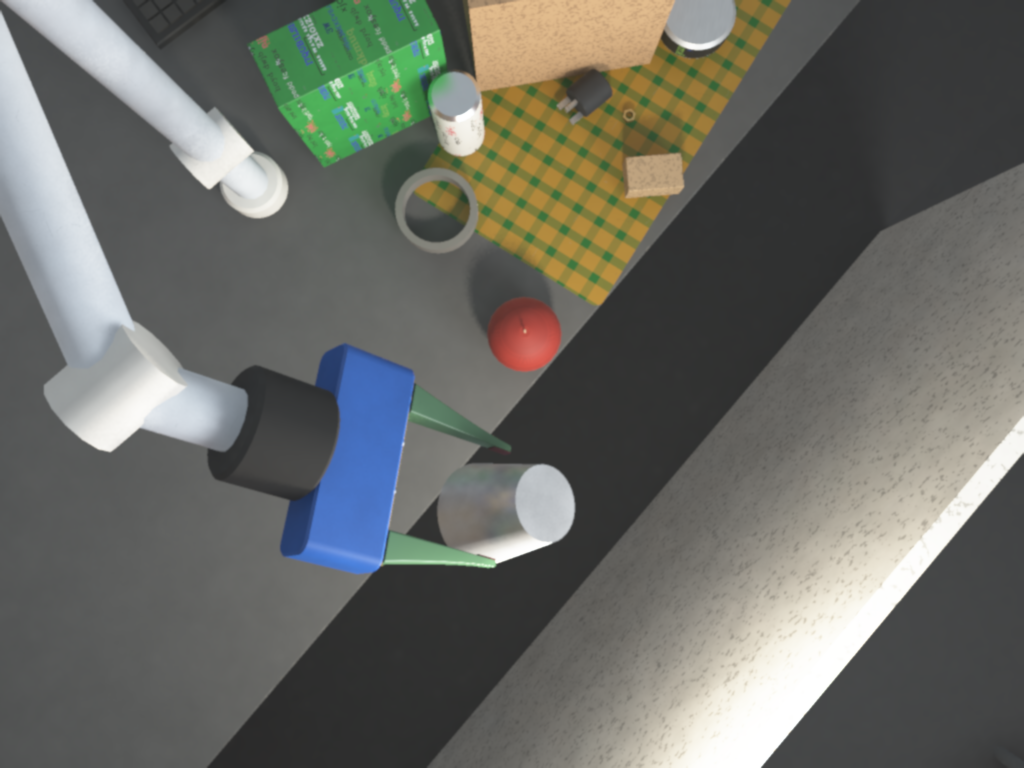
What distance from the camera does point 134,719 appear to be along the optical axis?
3.418ft

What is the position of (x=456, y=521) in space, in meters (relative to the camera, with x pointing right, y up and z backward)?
(-0.041, -0.102, -0.687)

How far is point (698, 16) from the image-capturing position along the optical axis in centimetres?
102.7

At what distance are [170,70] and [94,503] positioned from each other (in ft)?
1.648

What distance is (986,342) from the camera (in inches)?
39.82

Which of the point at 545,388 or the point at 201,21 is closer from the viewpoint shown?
the point at 201,21

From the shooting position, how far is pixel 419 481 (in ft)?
3.441

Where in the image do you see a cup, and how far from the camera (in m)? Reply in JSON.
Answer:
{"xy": [504, 508], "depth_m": 0.656}

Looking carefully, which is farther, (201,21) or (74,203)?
(201,21)

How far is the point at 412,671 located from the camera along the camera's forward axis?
1.915 meters

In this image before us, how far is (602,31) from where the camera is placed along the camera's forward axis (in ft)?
3.098

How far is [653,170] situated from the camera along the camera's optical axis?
1.023m

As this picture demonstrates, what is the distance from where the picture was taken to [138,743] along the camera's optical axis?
1.041 metres

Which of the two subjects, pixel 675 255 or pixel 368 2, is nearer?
pixel 368 2

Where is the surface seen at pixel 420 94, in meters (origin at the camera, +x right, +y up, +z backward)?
(-0.097, 0.307, -0.981)

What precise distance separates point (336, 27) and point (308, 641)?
0.652m

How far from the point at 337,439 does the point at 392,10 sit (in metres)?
0.468

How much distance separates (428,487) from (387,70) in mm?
449
